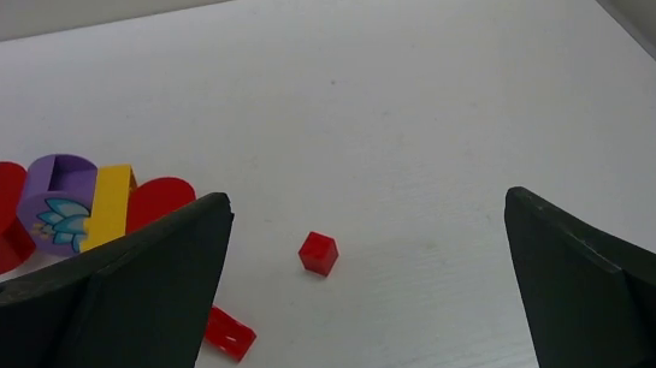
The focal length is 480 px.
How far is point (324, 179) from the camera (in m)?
0.333
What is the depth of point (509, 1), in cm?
47.0
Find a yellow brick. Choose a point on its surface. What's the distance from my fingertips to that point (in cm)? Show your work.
Where the fingertips would meet: at (367, 199), depth ~ 14.9 cm
Yellow brick: at (114, 182), depth ~ 29.1 cm
Forward = object depth - fingertip depth = 29.1 - 14.9 = 14.2 cm
Right of the fingertips ~ -16.1 cm
Down from the fingertips ~ 0.8 cm
Total distance = sqrt(forward**2 + right**2 + down**2) = sqrt(14.2**2 + (-16.1)**2 + 0.8**2) = 21.5 cm
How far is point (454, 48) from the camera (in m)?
0.424
